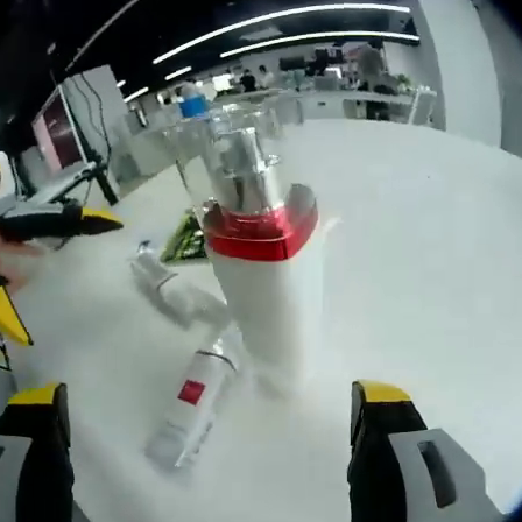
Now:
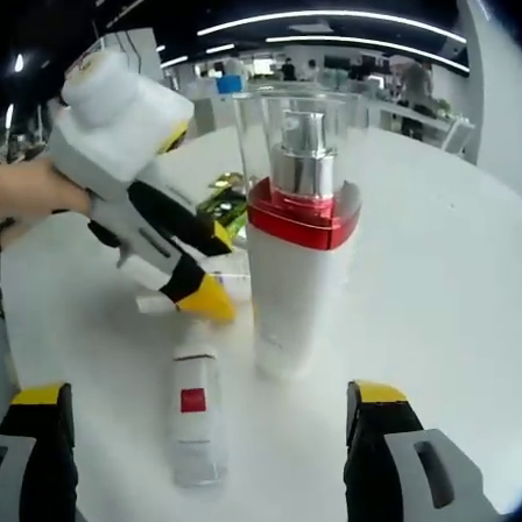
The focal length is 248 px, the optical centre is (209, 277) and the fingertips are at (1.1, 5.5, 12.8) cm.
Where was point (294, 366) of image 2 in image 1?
[291, 375]
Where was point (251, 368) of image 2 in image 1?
[254, 385]
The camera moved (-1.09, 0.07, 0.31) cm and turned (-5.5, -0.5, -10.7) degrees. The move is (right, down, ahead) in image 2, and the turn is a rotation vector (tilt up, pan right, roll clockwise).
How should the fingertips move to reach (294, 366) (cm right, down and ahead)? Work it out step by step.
Match in image 1: (291, 375)
Lens distortion: too large to triangulate
Depth ≈ 13.8 cm
Right of the camera ≈ 5.1 cm
Down from the camera ≈ 5.4 cm
From the fingertips = (right, down, depth) - fingertips = (5.1, 5.4, 13.8) - (1.1, 5.5, 12.8) = (4.0, -0.1, 1.0) cm
Would closing now pinch that exact spot? maybe
